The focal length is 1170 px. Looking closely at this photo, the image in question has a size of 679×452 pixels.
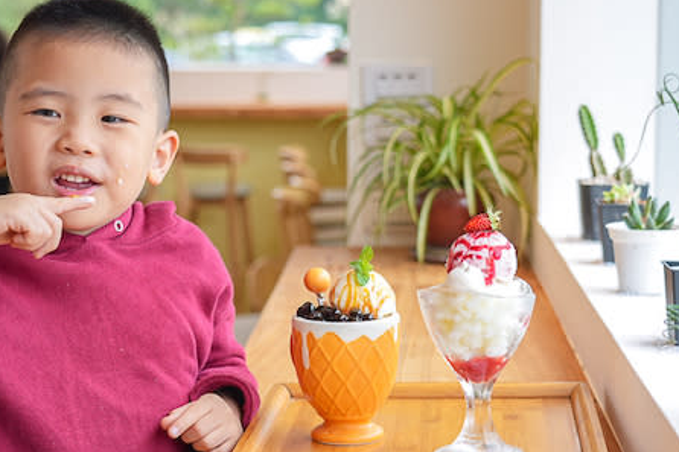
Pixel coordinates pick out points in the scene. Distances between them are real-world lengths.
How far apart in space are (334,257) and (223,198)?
3.76 metres

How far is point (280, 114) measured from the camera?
654 centimetres

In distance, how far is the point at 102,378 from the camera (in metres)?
1.30

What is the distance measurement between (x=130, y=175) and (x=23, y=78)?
6.2 inches

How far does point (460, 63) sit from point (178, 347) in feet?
5.28

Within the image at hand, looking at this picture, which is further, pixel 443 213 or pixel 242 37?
pixel 242 37

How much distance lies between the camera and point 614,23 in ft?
7.71

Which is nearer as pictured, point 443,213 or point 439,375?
point 439,375

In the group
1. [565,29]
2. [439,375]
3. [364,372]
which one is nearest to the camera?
[364,372]

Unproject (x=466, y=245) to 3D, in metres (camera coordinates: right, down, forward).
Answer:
(0.14, 0.02, 1.32)

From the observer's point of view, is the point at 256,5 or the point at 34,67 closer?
the point at 34,67

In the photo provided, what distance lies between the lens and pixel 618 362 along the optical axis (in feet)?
4.43

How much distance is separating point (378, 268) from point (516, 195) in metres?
0.34

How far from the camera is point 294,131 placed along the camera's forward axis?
269 inches

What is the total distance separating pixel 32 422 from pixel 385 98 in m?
1.69

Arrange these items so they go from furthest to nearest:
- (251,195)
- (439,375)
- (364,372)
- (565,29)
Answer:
(251,195) > (565,29) > (439,375) > (364,372)

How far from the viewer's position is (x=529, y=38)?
2.70m

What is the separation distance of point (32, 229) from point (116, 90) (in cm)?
21

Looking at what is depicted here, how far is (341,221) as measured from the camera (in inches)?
199

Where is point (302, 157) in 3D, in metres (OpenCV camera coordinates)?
(-0.18, -0.34, 5.80)

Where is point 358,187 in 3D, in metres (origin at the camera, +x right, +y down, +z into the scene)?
(0.05, -0.09, 2.85)

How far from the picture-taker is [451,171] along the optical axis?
2580 mm

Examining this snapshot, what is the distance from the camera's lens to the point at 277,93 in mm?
7121
